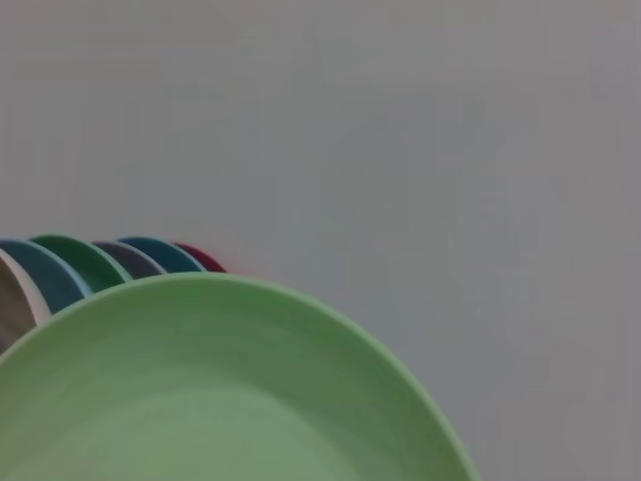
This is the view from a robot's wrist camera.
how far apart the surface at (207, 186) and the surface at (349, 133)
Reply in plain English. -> Approximately 4.4 in.
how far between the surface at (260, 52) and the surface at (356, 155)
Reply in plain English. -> It's about 3.9 in.
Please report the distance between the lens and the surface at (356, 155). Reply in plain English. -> Close to 18.4 in.
